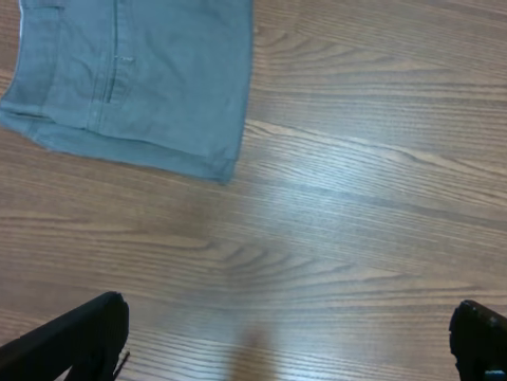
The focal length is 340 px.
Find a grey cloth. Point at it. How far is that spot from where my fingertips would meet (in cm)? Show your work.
Where the fingertips would meet: pixel (288, 313), depth ≈ 9.5 cm
Grey cloth: pixel (127, 93), depth ≈ 40.3 cm
Ahead = object depth − fingertip depth = 40.3 − 9.5 = 30.8 cm
Right of the fingertips ≈ -19.3 cm
Down from the fingertips ≈ -14.9 cm
Distance = √(ahead² + right² + down²) = √(30.8² + (-19.3)² + (-14.9)²) = 39.3 cm
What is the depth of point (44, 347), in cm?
6.4
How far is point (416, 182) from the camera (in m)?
0.46
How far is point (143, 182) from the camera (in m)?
0.43
